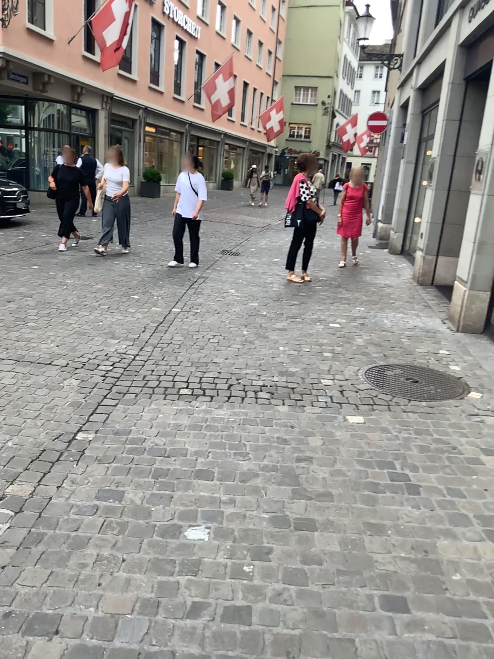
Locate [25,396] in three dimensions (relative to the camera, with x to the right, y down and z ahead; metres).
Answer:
(-1.31, 0.44, 3.26)

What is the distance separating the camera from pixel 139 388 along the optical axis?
3521 millimetres

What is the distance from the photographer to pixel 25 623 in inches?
65.3

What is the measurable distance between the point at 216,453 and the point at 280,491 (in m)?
0.44

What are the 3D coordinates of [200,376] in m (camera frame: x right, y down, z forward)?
(-0.31, 0.37, 3.80)

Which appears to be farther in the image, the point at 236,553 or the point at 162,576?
the point at 236,553

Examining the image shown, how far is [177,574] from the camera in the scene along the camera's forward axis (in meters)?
1.92

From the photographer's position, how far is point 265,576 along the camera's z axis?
1936 mm

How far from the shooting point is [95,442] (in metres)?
2.80

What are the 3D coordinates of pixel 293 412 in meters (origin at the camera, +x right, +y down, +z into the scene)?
(0.29, 0.55, 3.33)

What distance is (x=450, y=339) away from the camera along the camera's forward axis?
16.4ft

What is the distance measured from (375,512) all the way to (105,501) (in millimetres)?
1159

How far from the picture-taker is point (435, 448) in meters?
2.96

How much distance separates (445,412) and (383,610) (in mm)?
1868

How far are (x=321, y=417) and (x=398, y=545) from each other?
1.18 meters

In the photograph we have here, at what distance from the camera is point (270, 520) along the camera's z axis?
2264mm

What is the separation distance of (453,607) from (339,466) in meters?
0.95

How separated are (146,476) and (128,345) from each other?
6.39 ft

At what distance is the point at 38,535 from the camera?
2088 millimetres
